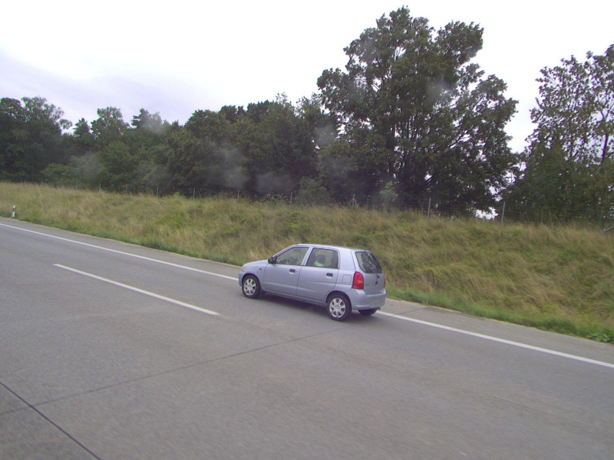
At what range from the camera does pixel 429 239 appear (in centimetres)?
1834

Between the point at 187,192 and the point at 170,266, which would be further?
the point at 187,192

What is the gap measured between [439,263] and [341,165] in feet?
36.9

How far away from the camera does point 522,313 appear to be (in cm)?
1188

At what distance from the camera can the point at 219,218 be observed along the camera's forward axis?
88.4ft

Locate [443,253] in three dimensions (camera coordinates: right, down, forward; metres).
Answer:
(6.36, 1.05, 17.27)

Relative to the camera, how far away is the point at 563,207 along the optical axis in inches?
1142

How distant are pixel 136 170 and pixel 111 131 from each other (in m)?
30.6

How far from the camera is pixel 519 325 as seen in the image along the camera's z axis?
9.75m

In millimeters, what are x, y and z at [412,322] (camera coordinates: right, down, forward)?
(2358, 1987, 8259)

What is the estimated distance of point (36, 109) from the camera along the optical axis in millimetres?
83993

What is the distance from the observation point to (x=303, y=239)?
846 inches

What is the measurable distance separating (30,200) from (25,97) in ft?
180

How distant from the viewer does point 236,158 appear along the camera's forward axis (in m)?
44.8

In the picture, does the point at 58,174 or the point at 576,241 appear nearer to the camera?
the point at 576,241

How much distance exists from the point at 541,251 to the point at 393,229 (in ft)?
22.6

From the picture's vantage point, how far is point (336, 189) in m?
29.8

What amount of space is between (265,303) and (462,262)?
451 inches

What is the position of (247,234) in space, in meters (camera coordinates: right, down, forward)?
(-3.59, 0.27, 23.20)

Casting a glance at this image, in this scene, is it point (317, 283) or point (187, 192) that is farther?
point (187, 192)

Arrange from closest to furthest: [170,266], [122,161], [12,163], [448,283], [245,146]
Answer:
[170,266]
[448,283]
[245,146]
[122,161]
[12,163]

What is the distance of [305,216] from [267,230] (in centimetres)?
246

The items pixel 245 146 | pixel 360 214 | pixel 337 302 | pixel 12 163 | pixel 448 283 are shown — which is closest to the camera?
pixel 337 302
